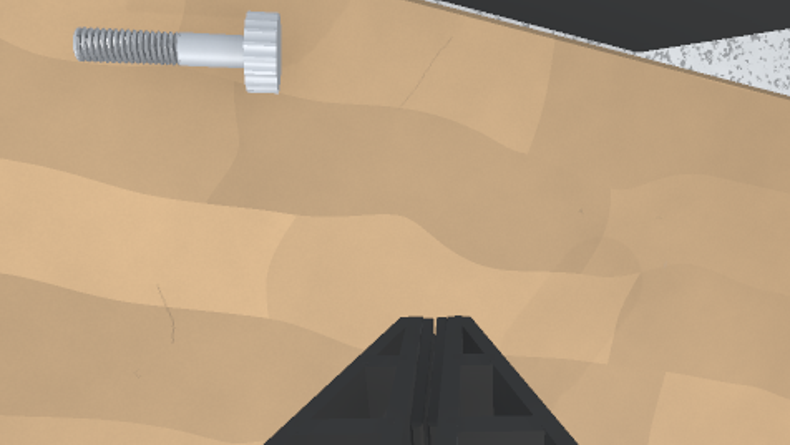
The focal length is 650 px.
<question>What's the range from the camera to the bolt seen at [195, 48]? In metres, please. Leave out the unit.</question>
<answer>0.185</answer>
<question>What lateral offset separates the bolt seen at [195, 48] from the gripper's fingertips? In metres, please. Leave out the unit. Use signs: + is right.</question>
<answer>-0.072</answer>
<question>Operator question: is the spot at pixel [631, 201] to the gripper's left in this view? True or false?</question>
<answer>false</answer>
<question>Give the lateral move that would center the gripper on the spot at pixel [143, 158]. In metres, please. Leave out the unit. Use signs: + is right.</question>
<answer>-0.094</answer>
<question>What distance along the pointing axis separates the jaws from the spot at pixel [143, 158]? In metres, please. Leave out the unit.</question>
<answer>0.069</answer>
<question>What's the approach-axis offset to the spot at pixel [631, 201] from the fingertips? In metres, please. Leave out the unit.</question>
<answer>0.099</answer>
